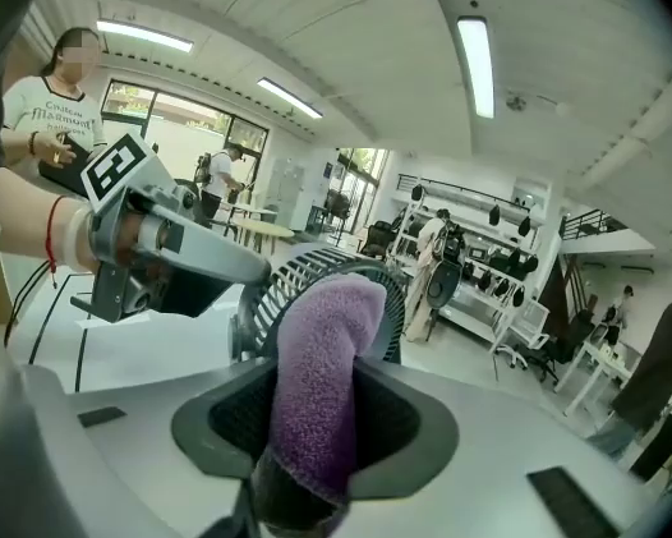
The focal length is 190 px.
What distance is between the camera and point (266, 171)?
13.191ft

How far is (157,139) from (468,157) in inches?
224.97

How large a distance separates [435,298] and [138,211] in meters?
2.094

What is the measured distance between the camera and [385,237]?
3644 millimetres

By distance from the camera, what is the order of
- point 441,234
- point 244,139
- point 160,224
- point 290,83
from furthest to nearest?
1. point 244,139
2. point 290,83
3. point 441,234
4. point 160,224

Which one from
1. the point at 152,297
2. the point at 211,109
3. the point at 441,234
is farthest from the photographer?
the point at 211,109

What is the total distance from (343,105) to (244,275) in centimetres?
376.8

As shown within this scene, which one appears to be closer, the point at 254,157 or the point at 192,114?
the point at 192,114

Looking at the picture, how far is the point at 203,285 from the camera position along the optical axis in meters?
0.152

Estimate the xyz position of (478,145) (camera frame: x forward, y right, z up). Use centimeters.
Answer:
(244.4, 236.6, 196.7)

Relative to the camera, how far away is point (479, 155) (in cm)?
257.0

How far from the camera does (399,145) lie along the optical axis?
337.4 centimetres

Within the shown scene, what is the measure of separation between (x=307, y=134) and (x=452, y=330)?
206.36 inches

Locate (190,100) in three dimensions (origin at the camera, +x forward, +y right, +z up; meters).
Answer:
(2.370, -2.768, 3.333)

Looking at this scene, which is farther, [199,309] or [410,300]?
[410,300]

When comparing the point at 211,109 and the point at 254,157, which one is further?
the point at 254,157

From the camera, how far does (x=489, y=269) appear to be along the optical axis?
2.226m

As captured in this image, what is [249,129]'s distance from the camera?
3.554 meters

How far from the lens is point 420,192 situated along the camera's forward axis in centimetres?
270.5

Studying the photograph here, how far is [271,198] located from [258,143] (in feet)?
4.694

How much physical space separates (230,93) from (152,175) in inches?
181.23

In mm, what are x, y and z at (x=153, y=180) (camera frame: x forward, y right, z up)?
(119, -161, 79)

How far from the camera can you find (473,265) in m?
2.408
